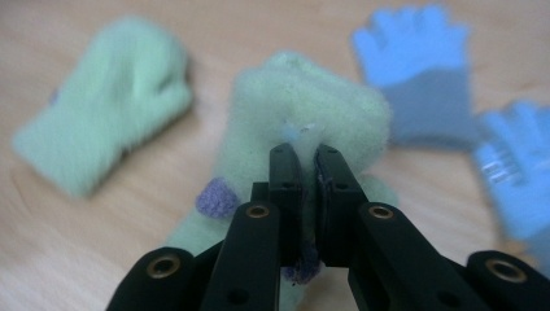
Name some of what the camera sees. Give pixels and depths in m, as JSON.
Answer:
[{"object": "blue gloves", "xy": [415, 71], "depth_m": 0.191}]

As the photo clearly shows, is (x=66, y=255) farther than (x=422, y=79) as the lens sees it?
No

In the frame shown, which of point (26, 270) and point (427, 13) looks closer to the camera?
point (26, 270)

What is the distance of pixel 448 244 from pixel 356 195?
4.58 inches

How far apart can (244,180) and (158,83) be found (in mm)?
107

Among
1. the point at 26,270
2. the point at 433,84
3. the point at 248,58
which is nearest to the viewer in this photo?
the point at 26,270

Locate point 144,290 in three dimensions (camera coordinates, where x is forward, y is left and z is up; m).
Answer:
(0.051, 0.024, -0.025)

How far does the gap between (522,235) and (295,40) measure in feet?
0.61

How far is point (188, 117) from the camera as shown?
0.603 feet

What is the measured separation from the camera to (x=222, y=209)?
96 millimetres

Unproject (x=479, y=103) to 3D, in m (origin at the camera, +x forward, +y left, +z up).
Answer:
(0.195, -0.143, 0.036)

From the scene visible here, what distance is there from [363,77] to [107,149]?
171mm

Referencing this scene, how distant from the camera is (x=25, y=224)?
152 millimetres

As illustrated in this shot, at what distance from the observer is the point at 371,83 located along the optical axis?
0.627 feet

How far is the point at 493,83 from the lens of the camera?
0.20 meters

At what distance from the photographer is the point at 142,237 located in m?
0.15

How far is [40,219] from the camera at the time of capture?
0.15 m

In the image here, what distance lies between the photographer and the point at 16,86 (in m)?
0.19
